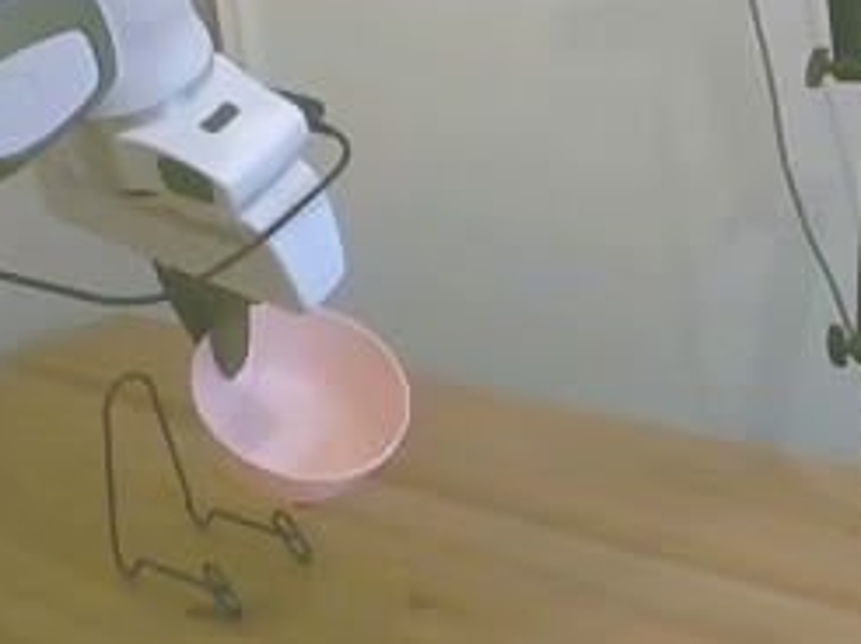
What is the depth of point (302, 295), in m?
0.688
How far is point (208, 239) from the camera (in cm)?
71.3
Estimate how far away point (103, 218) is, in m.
0.771
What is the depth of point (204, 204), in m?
0.674
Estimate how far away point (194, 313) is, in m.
0.789
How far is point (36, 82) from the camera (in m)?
0.590
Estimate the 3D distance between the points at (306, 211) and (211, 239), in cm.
6.1
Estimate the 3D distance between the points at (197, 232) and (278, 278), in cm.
5.4
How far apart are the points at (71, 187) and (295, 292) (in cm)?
16.2
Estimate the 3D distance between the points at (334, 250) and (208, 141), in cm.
9.1
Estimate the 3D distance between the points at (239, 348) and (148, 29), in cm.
24.1
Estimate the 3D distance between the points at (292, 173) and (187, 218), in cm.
7.2
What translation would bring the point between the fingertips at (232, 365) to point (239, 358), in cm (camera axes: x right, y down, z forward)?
0.5, -0.6, -1.2
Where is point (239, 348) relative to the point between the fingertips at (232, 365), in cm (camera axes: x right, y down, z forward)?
0.5, -1.3, -1.7
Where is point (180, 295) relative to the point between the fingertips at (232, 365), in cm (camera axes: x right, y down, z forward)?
-2.8, -4.6, -3.6
